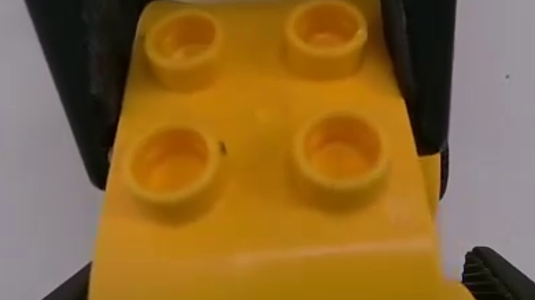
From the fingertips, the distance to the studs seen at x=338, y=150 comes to 0.047 m.
